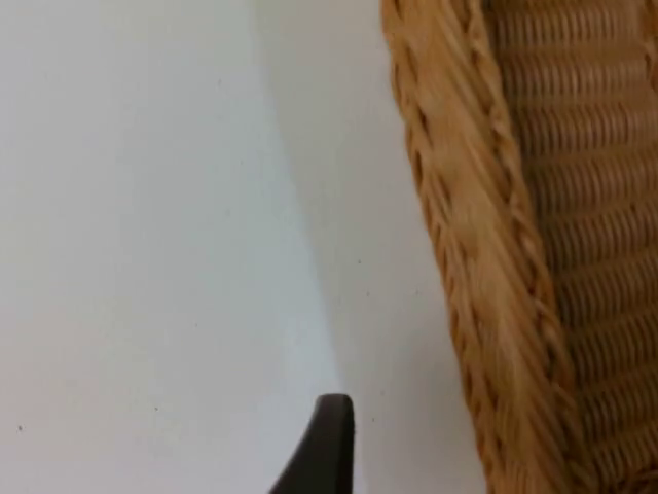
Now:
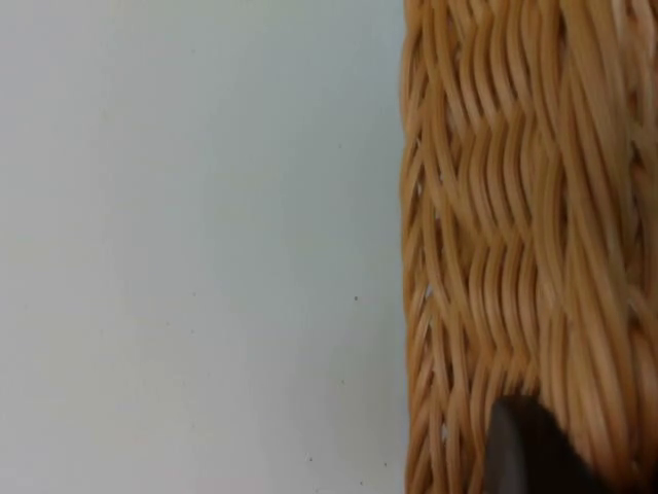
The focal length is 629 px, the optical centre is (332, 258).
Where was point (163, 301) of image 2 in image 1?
[192, 91]
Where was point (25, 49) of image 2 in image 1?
out of view
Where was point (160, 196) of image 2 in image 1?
out of view
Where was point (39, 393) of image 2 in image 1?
[71, 169]
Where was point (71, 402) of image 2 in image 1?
[104, 182]
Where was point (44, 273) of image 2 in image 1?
[68, 52]
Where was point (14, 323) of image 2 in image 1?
[42, 99]
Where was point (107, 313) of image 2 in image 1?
[134, 97]
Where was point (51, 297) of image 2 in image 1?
[77, 77]
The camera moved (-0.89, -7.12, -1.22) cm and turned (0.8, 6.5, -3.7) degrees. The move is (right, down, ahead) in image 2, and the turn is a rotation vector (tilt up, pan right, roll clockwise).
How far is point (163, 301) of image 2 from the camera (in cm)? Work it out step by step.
Match in image 1: (192, 91)
Lens distortion: small
Without the rotation = (192, 91) rotated by (-0.8, -6.5, 3.7) degrees = (127, 84)
Parallax in y = 84 - 301 = -217 px
Pixels from centre = 84 - 258 = -174 px
Depth = (focal length * move down - pixels from centre * move ahead) / parallax = (629 * (-7.12) - (-174) * (-1.22)) / (-217) = (-4478.48 - 212.28) / (-217) = -4690.76 / (-217) = 21.6 cm
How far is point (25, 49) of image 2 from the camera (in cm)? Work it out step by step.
Match in image 1: out of view, so can't triangulate
Depth: about 20.1 cm
